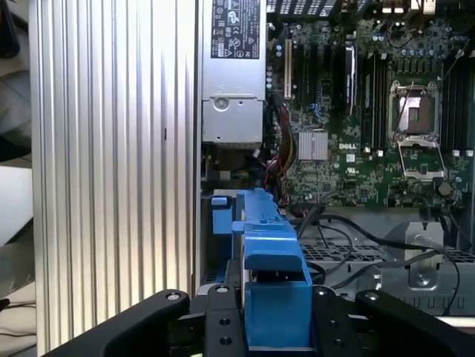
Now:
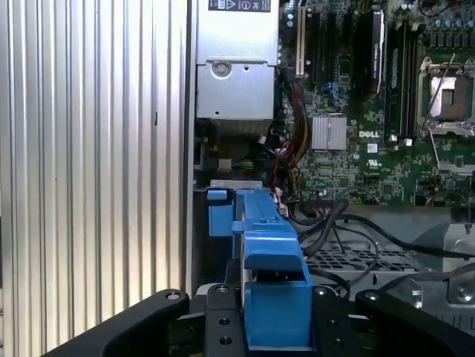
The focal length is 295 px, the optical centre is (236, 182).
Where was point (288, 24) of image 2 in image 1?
[277, 54]
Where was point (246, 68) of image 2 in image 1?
[240, 102]
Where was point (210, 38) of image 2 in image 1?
[212, 79]
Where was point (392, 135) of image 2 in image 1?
[366, 147]
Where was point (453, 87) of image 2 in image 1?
[418, 105]
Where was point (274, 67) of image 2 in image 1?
[263, 101]
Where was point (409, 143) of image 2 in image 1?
[380, 154]
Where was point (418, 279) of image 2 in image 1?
[381, 266]
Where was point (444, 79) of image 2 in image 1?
[410, 99]
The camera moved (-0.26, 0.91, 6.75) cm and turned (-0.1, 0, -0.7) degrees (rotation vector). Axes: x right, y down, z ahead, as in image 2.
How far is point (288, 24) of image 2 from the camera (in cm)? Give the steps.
Same point in image 1: (277, 54)
Lens distortion: small
Corrected for the turn = (277, 54) rotated by (0.1, 0, 0.7) degrees = (279, 54)
Disparity in y = 54 − 24 = 30 px
Pixels from centre = 54 − 182 = -128 px
Depth = (focal length × move down − pixels from centre × move ahead) ÷ disparity = (295 × 0.91 − (-128) × 6.75) ÷ 30 = (268.45 − (-864)) ÷ 30 = 1132.45 ÷ 30 = 37.7 cm
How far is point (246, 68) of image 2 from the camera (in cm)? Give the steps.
Same point in image 1: (240, 102)
Lens distortion: small
Corrected for the turn = (240, 102) rotated by (0.1, 0, 0.7) degrees = (241, 102)
Disparity in y = 102 − 68 = 34 px
Pixels from centre = 102 − 182 = -80 px
Depth = (focal length × move down − pixels from centre × move ahead) ÷ disparity = (295 × 0.91 − (-80) × 6.75) ÷ 34 = (268.45 − (-540)) ÷ 34 = 808.45 ÷ 34 = 23.8 cm
